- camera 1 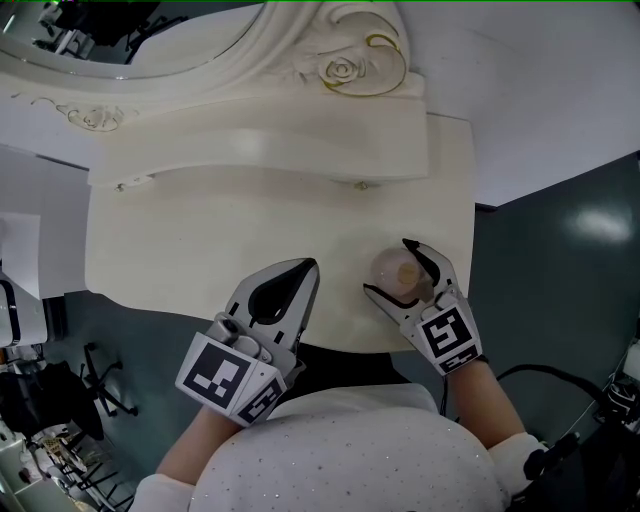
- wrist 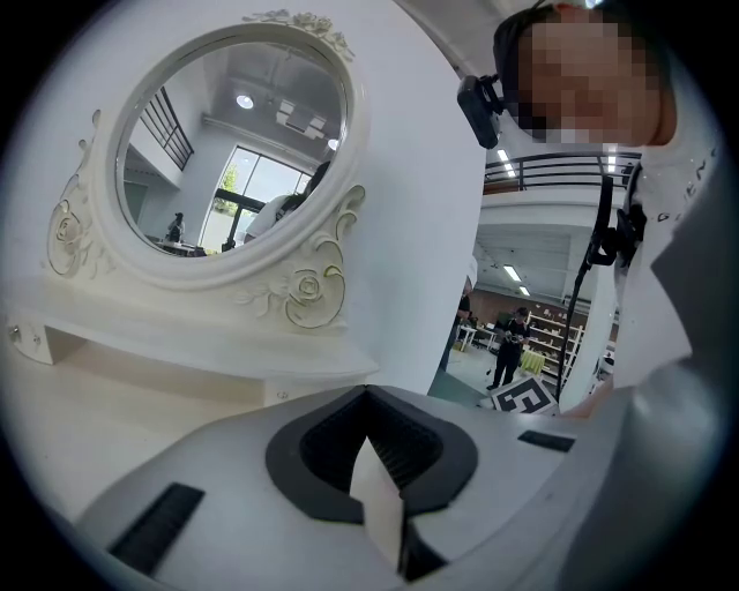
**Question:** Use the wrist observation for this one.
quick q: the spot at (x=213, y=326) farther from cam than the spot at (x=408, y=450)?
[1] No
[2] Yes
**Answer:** 2

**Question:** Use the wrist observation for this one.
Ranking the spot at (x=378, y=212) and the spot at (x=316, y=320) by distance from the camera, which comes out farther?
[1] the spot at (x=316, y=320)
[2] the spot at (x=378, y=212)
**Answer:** 2

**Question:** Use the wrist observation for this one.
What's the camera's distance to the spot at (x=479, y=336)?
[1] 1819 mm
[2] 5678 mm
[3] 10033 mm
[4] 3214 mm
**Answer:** 2

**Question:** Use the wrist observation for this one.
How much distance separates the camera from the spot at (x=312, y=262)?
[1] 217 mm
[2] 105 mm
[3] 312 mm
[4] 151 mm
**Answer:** 3

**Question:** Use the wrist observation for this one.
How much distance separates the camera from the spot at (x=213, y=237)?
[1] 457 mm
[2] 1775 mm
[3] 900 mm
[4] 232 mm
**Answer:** 4

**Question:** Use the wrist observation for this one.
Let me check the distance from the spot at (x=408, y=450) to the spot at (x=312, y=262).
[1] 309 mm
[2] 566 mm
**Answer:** 1

